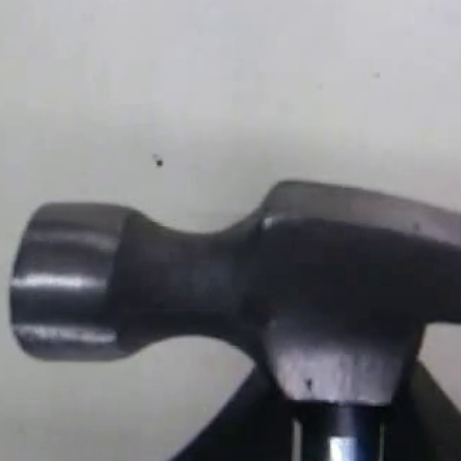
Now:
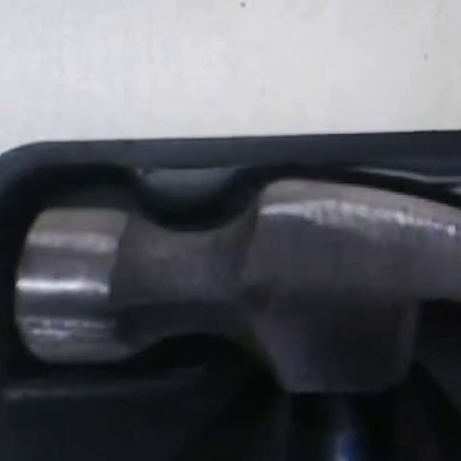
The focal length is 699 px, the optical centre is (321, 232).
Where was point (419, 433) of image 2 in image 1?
on the gripper
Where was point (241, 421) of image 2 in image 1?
on the gripper
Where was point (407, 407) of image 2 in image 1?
on the gripper
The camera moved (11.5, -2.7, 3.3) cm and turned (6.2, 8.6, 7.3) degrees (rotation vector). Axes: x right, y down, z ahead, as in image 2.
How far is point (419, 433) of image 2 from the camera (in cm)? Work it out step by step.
In image 1: it moves with the camera, so can't triangulate
Depth ≈ 9.0 cm
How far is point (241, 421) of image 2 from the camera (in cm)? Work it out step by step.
In image 1: it moves with the camera, so can't triangulate
Depth ≈ 9.1 cm
